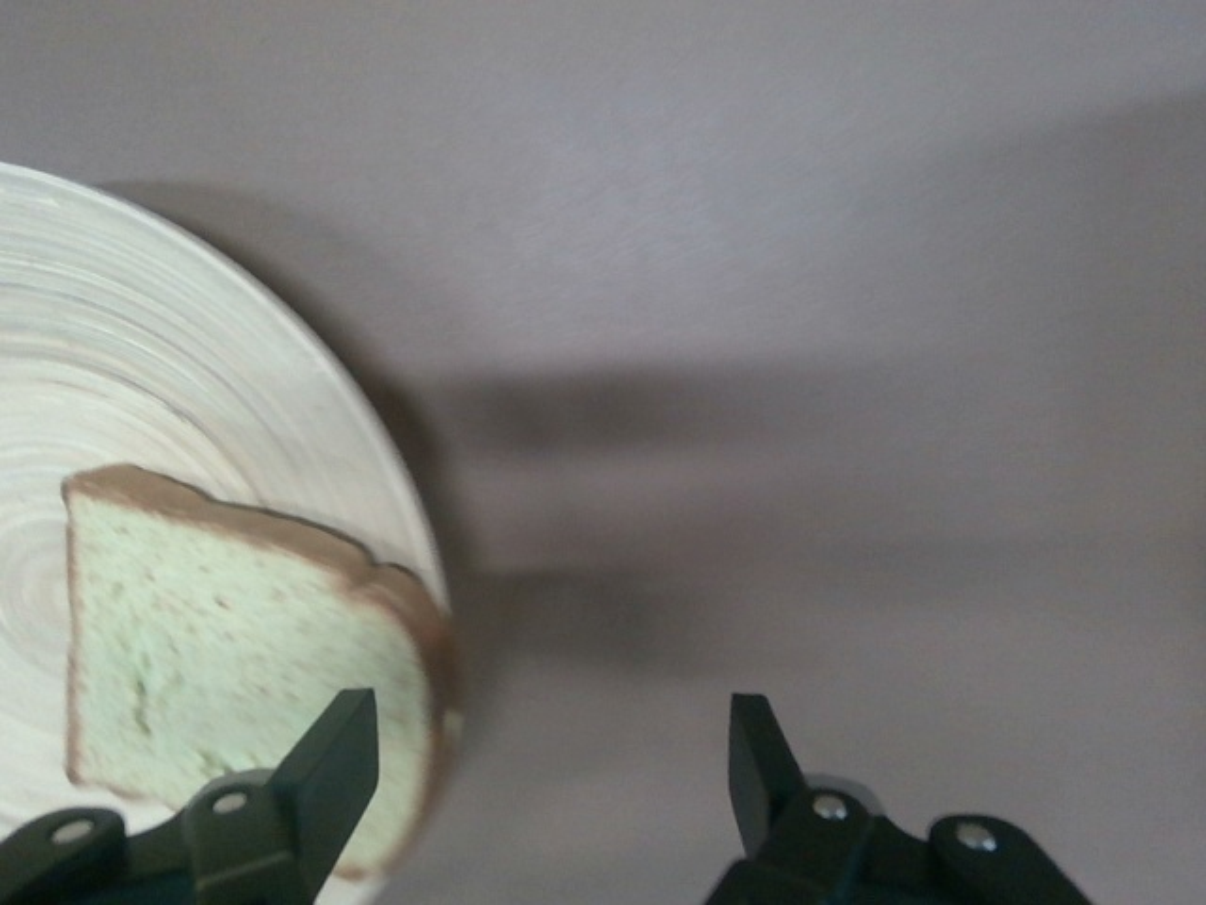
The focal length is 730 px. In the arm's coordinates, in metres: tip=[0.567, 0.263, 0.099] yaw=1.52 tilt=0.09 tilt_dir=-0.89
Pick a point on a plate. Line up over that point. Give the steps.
Plate: pixel (170, 359)
Going straight down, the gripper lands at: (592, 572)
Error right in the picture ≈ -0.135 m
Error up in the picture ≈ 0.079 m
Picture right, in the arm's axes = (cos(yaw), sin(yaw)) = (cos(1.52), sin(1.52)) = (0.051, 0.999)
Picture up, in the arm's axes = (-sin(yaw), cos(yaw)) = (-0.999, 0.051)
Move = error right * picture right + error up * picture up = -0.135 * (0.051, 0.999) + 0.079 * (-0.999, 0.051) = (-0.086, -0.131) m
New position = tip + move = (0.567, 0.263) + (-0.086, -0.131) = (0.481, 0.132) m
Distance to move = sqrt((-0.086)^2 + (-0.131)^2) = 0.157 m
Lined up before moving (within 0.02 m)? 0.157 >= 0.02, so no
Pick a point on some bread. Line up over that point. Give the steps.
Bread: pixel (227, 660)
Going straight down, the gripper lands at: (592, 572)
Error right in the picture ≈ -0.116 m
Error up in the picture ≈ -0.018 m
Picture right, in the arm's axes = (cos(yaw), sin(yaw)) = (cos(1.52), sin(1.52)) = (0.051, 0.999)
Picture up, in the arm's axes = (-sin(yaw), cos(yaw)) = (-0.999, 0.051)
Move = error right * picture right + error up * picture up = -0.116 * (0.051, 0.999) + (-0.018) * (-0.999, 0.051) = (0.012, -0.117) m
New position = tip + move = (0.567, 0.263) + (0.012, -0.117) = (0.579, 0.146) m
Distance to move = sqrt(0.012^2 + (-0.117)^2) = 0.118 m
Lined up before moving (within 0.02 m)? 0.118 >= 0.02, so no
